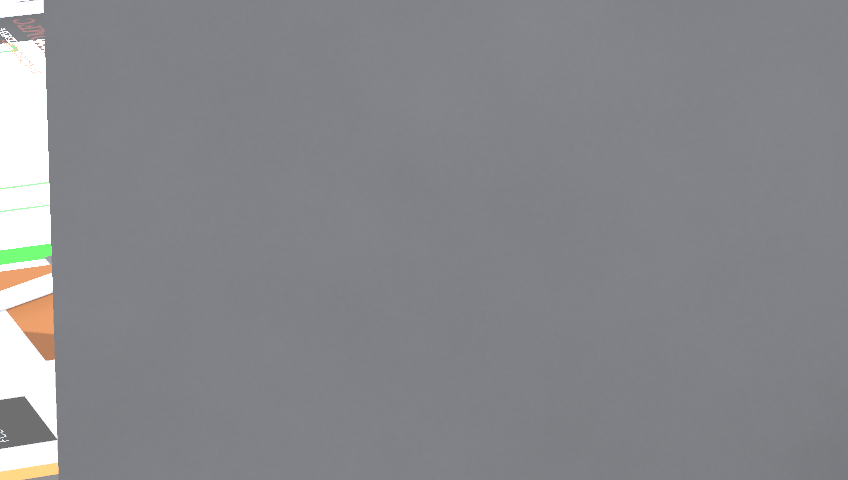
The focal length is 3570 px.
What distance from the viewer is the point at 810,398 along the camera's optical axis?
62.4 centimetres

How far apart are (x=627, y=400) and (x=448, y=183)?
51mm

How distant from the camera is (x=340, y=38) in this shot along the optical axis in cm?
61.0

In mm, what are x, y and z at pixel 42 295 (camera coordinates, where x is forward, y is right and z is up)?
(1132, -121, -18)

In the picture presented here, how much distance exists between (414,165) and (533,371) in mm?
43

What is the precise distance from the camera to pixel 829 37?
1.971ft

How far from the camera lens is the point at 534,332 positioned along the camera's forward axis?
0.626 metres

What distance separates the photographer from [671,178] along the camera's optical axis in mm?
613

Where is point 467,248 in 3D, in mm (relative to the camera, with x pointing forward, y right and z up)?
(622, 8, -1)

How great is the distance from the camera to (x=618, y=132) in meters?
0.611

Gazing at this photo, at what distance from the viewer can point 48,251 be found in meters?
1.171

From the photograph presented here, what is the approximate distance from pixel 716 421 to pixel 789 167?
4.9 cm

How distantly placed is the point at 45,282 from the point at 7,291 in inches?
0.58

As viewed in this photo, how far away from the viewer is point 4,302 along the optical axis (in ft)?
3.673

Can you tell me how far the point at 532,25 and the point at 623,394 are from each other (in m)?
0.069

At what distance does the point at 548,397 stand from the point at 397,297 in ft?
0.105

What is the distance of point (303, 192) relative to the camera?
0.621 meters

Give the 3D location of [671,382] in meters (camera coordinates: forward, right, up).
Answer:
(0.626, 0.043, -0.025)
